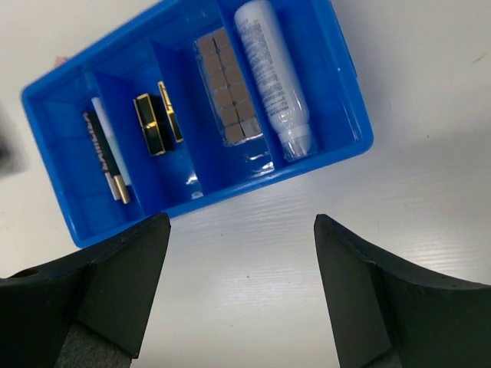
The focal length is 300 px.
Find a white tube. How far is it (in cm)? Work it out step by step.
Pixel: (256, 21)
Opposite edges: (257, 86), (294, 73)
Apparent size = sqrt((294 - 257)**2 + (86 - 73)**2) = 39 px
Physical size ~ 3.8 cm
Depth = focal length * physical size / apparent size = 300 * 3.8 / 39 = 29.2 cm
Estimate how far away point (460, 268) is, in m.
0.310
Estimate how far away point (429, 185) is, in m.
0.308
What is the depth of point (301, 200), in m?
0.350
